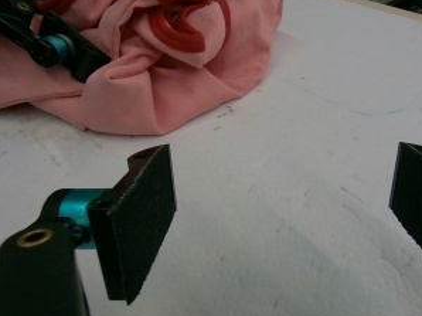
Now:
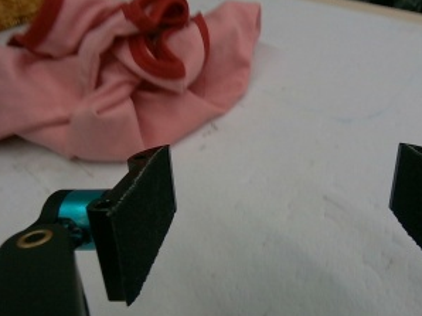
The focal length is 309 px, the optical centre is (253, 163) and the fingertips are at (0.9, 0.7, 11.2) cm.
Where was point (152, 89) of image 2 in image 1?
[170, 67]
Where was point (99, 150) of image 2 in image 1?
[111, 122]
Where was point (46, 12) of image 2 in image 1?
out of view
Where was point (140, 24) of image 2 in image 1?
out of view
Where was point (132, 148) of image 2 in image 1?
[144, 123]
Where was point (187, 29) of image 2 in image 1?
[208, 6]
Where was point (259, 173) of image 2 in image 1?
[275, 158]
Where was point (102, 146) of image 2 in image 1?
[114, 118]
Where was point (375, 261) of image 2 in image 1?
[395, 256]
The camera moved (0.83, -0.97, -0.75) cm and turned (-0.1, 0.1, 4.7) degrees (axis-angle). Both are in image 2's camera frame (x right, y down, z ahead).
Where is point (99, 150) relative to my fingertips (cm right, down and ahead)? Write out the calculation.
Match in image 1: (111, 122)
Lens distortion: small
Corrected for the turn = (111, 122) rotated by (0.1, -0.1, -4.7) degrees = (107, 133)
Parallax in y = 133 - 150 = -17 px
Pixels from centre = 133 - 163 = -30 px
Depth = (focal length · move down - pixels from centre · move ahead) / parallax = (309 · (-0.97) - (-30) · (-0.75)) / (-17) = (-299.73 - 22.5) / (-17) = -322.23 / (-17) = 19.0 cm
Right of the camera = (x - centre x) · depth / focal length = (99 - 253) · 19.0 / 309 = -9.5 cm
Down from the camera = (y - centre y) · depth / focal length = (150 - 163) · 19.0 / 309 = -0.8 cm
Offset = (right, down, depth) - fingertips = (-9.5, -0.8, 19.0) - (0.9, 0.7, 11.2) = (-10.4, -1.5, 7.8) cm
Between the fingers? no
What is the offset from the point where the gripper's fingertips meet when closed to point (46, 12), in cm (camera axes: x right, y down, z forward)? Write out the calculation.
Match in image 1: out of view, so can't triangulate
Depth ≈ 18.6 cm
Right of the camera ≈ -12.6 cm
Down from the camera ≈ -9.3 cm
Offset = (right, down, depth) - fingertips = (-12.6, -9.3, 18.6) - (0.9, 0.7, 11.2) = (-13.5, -10.0, 7.4) cm
Between the fingers? no
